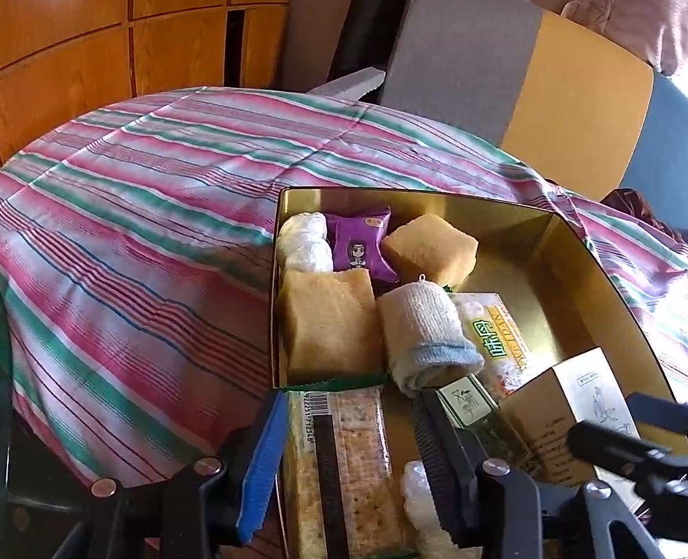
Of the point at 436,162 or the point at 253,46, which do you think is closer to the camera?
the point at 436,162

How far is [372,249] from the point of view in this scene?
0.880ft

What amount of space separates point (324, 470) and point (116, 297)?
203 millimetres

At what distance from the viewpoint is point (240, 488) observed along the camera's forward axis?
2.68 inches

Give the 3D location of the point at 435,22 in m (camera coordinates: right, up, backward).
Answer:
(0.254, 0.739, -0.806)

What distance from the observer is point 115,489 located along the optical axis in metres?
0.060

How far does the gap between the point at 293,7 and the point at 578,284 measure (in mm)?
1390

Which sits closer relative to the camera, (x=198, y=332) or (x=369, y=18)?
(x=198, y=332)

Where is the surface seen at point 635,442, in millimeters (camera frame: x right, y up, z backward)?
(123, -66, -102)

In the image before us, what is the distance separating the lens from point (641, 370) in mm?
205

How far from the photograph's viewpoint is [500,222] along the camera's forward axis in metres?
0.321

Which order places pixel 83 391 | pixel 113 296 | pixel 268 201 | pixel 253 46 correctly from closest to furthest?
pixel 83 391, pixel 113 296, pixel 268 201, pixel 253 46

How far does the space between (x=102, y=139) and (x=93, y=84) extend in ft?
1.015

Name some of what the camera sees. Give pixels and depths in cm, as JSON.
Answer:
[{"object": "cracker pack", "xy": [341, 473], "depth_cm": 15.2}]

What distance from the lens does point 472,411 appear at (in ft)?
0.568

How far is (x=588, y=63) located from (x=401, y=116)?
2.306ft

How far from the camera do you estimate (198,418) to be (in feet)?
0.607

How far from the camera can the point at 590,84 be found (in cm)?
70.7
